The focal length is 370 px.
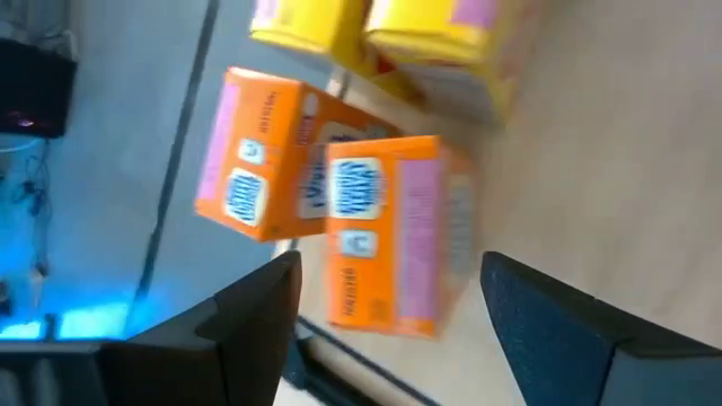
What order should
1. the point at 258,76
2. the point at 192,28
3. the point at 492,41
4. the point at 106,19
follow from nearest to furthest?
the point at 492,41 → the point at 258,76 → the point at 192,28 → the point at 106,19

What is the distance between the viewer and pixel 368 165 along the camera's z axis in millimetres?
119

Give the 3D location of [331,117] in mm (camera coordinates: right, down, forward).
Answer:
(-15, -41, 169)

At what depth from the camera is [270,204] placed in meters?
0.156

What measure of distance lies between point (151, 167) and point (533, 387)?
1.980 meters

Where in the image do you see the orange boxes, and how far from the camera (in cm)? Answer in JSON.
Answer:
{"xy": [384, 244], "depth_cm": 11.8}

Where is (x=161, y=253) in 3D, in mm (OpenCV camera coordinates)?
(-959, 223, 1728)

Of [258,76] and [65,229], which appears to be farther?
[65,229]

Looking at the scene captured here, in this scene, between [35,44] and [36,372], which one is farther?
[35,44]

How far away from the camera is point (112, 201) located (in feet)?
6.199

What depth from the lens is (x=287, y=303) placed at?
90mm

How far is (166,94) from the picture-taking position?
168.3 centimetres

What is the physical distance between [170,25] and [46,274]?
1.716 metres

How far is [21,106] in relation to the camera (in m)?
1.908

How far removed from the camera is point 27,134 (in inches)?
77.54

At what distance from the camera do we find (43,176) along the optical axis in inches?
85.74

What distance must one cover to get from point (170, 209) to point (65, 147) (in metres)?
0.957

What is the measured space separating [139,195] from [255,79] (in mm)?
1950
